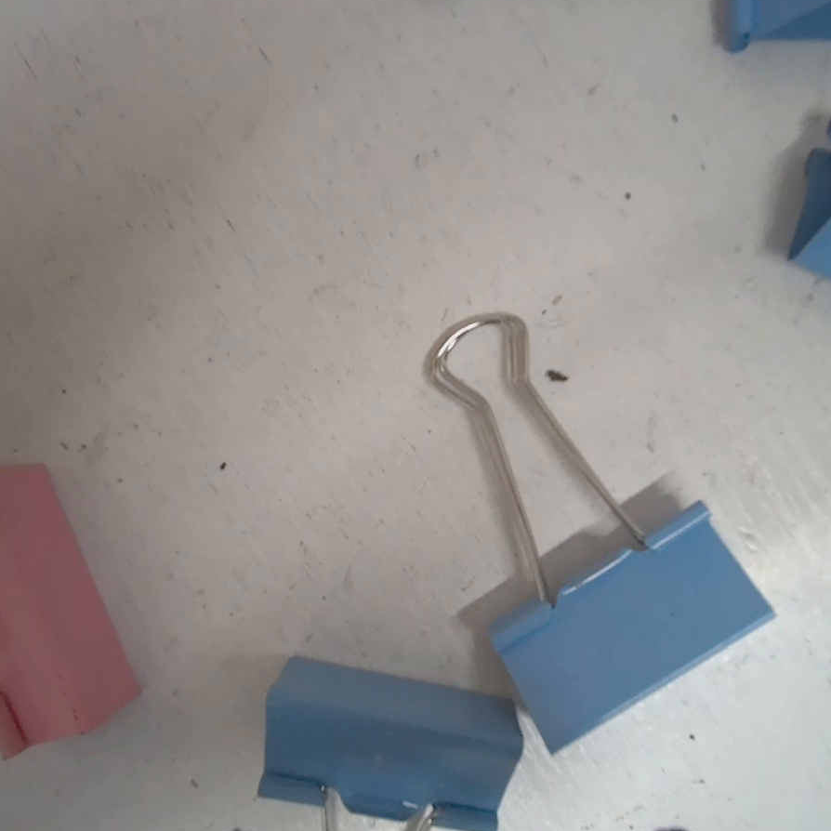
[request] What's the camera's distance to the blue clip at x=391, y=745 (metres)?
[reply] Looks like 0.124 metres.
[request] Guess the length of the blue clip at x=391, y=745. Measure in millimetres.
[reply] It's 50 millimetres long.
